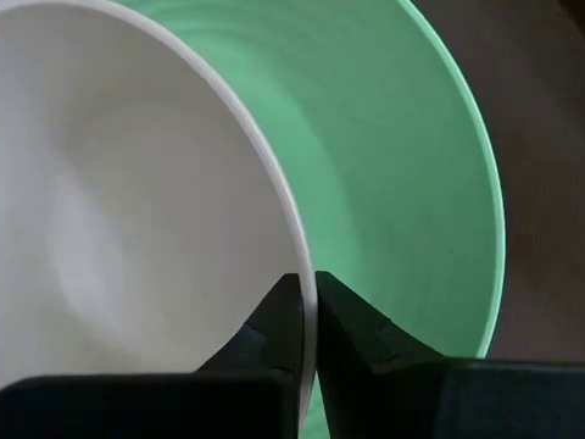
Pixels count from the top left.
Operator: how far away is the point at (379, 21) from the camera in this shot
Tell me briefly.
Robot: The point at (379, 21) sits 12.8 centimeters from the camera.
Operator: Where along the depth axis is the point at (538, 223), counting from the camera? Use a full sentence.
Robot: Measured from the camera, the point at (538, 223) is 15.8 centimeters away.
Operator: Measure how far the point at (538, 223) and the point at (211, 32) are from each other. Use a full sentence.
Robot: The segment joining the point at (538, 223) and the point at (211, 32) has a length of 15.2 centimeters.
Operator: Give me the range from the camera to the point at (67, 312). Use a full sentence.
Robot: The range from the camera to the point at (67, 312) is 16.3 centimeters.
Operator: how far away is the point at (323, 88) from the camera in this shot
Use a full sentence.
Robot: The point at (323, 88) lies at roughly 15.8 centimeters from the camera.
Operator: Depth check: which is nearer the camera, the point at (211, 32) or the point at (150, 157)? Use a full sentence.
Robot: Of the point at (150, 157) and the point at (211, 32), the one nearer the lens is the point at (150, 157).
